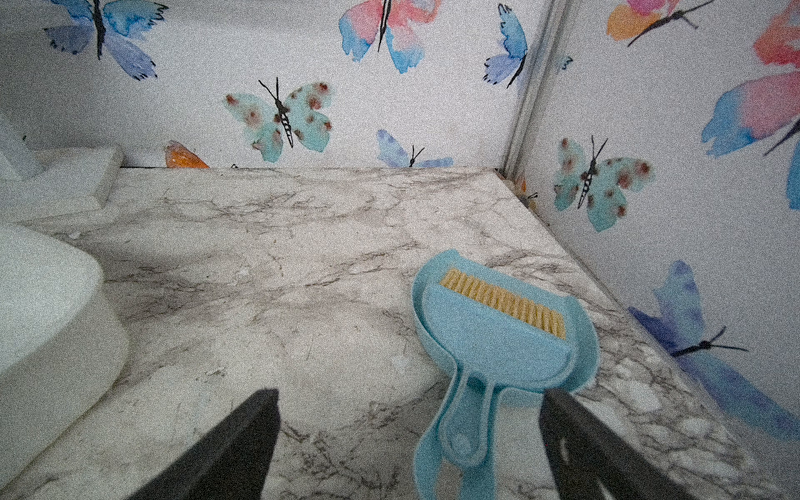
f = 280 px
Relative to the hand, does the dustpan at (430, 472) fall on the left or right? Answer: right
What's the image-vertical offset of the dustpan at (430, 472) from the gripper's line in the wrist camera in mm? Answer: 55 down
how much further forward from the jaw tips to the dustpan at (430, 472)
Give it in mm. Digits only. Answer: 9
